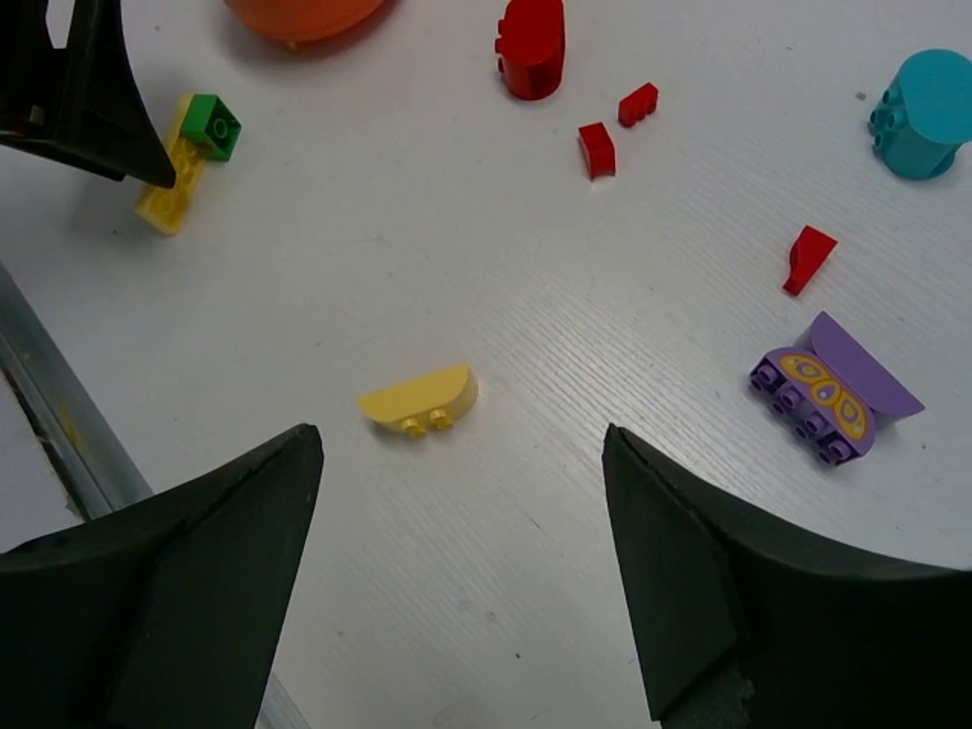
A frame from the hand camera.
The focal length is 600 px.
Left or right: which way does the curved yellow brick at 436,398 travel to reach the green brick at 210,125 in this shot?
Left
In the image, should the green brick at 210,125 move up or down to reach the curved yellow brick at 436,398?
Down
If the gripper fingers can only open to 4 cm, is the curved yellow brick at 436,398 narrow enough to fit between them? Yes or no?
Yes
